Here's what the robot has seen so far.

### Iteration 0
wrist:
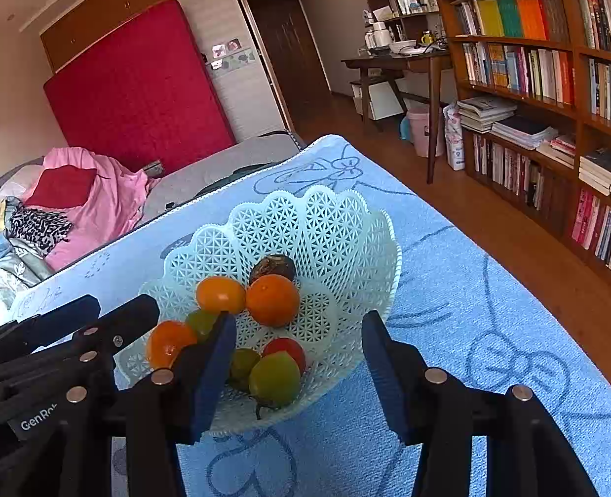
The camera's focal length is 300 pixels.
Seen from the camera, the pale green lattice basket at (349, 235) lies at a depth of 23.5 cm.
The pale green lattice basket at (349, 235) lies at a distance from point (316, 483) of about 17.6 cm.
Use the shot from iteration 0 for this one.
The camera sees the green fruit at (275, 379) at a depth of 14.8 cm.

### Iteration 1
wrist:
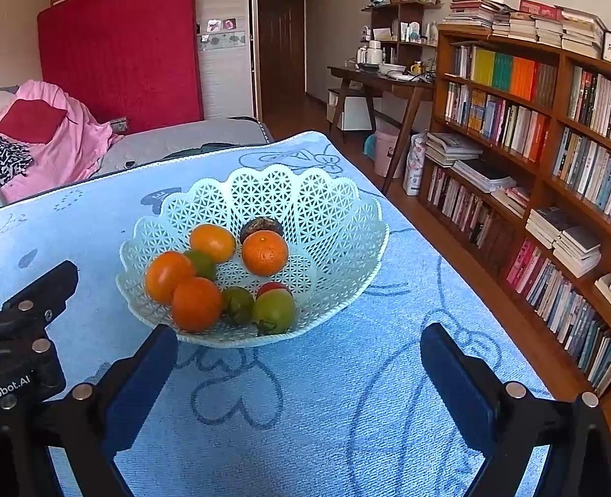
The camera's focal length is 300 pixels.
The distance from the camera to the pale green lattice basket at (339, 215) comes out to 27.9 cm.
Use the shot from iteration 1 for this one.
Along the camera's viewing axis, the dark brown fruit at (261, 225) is 27.9 cm out.
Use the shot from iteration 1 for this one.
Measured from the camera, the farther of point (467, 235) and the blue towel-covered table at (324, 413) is point (467, 235).
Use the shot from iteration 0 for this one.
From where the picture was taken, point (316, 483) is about 12.7 cm away.
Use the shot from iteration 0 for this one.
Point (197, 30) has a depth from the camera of 239.6 cm.
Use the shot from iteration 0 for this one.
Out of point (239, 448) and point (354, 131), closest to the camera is point (239, 448).
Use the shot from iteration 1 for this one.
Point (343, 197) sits 27.9 cm from the camera.
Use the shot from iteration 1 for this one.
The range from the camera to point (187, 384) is 18.3 cm.
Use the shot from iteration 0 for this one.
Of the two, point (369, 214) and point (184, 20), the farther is point (184, 20).
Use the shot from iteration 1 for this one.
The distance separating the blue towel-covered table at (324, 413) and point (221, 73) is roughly 337.1 cm.
